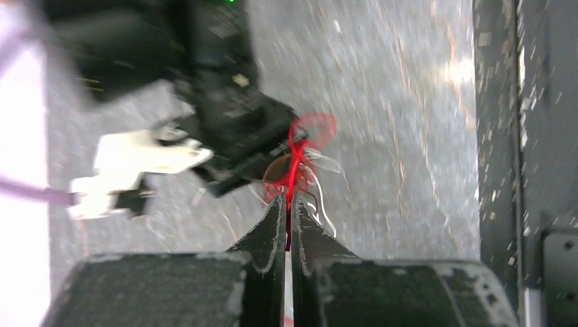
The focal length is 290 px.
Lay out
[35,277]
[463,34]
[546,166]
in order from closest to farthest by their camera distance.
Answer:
1. [546,166]
2. [463,34]
3. [35,277]

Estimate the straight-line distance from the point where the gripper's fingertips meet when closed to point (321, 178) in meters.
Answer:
0.175

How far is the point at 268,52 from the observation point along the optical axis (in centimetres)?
34.6

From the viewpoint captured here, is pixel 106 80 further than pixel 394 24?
No

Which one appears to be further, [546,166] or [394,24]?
[394,24]

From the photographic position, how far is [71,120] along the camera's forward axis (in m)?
0.518

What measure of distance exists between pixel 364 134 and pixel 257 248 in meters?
0.240

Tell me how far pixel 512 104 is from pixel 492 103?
15mm

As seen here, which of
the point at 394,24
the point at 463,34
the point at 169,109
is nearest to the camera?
the point at 463,34

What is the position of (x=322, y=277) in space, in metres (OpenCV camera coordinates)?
(0.003, 0.013, 0.034)

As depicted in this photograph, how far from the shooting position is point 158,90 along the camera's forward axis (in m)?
0.425

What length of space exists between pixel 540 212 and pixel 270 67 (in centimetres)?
29.7

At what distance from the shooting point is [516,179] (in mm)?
248

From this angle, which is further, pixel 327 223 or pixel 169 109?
pixel 169 109

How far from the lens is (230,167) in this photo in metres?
0.218

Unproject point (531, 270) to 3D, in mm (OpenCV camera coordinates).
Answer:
(199, 90, 242)

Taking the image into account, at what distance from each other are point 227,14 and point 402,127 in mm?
189

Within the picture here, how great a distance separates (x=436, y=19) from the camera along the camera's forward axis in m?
0.270

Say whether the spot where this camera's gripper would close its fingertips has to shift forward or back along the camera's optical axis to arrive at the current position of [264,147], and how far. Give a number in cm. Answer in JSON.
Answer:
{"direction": "forward", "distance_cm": 8.9}

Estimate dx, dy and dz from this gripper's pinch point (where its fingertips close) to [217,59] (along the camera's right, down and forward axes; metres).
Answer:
(-0.046, -0.086, 0.038)

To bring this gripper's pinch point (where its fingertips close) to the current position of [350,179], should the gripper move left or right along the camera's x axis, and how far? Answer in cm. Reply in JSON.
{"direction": "right", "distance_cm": 6.2}

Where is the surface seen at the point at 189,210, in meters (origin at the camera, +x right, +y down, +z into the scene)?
(-0.144, 0.065, 0.403)

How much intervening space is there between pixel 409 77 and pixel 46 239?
0.685 meters

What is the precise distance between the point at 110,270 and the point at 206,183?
189 millimetres

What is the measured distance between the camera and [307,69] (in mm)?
326

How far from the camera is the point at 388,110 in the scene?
29.0cm

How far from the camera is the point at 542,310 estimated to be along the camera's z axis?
0.239 m
